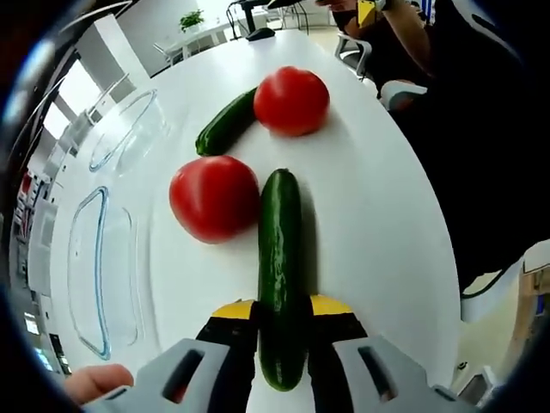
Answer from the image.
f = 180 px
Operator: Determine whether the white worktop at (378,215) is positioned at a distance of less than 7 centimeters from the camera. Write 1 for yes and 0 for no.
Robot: 0
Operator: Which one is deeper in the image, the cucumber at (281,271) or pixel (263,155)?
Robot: I'd go with pixel (263,155).
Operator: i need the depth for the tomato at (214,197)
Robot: 11.1 centimeters or so.
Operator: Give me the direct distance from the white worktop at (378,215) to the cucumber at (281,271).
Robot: Somewhere around 9.6 centimeters.
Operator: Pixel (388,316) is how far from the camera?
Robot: 10.9 centimeters, roughly.
